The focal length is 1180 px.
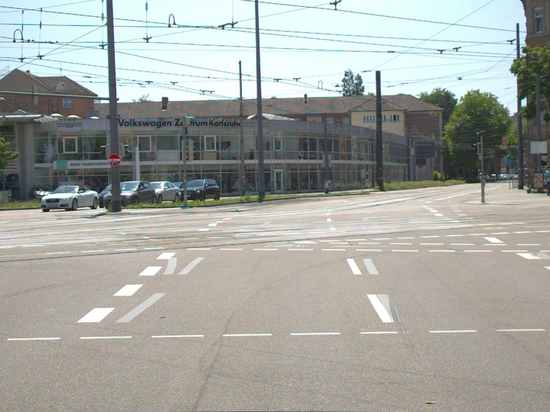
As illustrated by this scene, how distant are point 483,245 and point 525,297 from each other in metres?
9.64

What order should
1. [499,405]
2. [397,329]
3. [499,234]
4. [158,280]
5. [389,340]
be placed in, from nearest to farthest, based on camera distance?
1. [499,405]
2. [389,340]
3. [397,329]
4. [158,280]
5. [499,234]

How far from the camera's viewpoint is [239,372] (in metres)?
9.60

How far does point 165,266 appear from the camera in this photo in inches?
795

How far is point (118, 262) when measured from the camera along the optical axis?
2082 centimetres

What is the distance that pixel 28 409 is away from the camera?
798 cm

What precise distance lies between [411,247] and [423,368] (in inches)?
582

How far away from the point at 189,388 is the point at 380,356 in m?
2.35

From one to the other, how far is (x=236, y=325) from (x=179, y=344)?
140 centimetres

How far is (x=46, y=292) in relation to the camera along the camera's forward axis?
1632 cm

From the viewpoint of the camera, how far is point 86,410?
25.8 feet

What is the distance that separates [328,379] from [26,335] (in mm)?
3926

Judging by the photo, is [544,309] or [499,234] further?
[499,234]

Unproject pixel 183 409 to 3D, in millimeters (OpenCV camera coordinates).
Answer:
(-622, 1370, 7990)

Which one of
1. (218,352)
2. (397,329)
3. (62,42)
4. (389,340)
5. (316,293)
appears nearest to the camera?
(218,352)

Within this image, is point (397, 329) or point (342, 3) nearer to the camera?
point (397, 329)

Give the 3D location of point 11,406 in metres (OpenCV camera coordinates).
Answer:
(-1.81, 1.37, 8.07)

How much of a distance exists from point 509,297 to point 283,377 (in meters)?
7.09

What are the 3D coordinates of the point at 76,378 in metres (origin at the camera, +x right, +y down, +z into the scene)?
(-1.55, 1.34, 9.22)

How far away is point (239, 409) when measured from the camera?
25.9 ft

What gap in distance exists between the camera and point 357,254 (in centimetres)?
2277

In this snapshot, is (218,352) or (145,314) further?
(145,314)

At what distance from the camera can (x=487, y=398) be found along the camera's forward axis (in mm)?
8422
